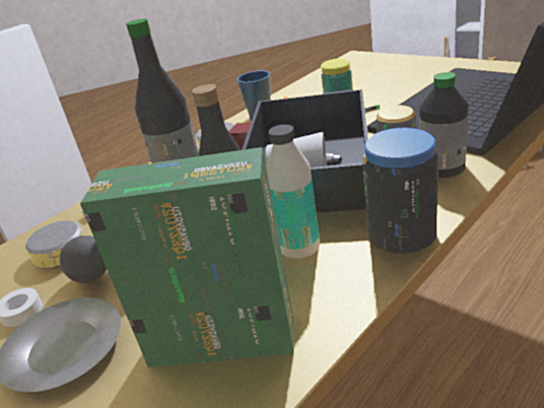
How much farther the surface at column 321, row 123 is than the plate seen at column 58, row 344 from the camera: 40 cm.
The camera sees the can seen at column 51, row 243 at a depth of 76 cm.
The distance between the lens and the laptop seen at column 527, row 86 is 81 cm.
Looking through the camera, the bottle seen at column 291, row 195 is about 64 cm away.
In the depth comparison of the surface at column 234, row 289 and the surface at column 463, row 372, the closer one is the surface at column 234, row 289.
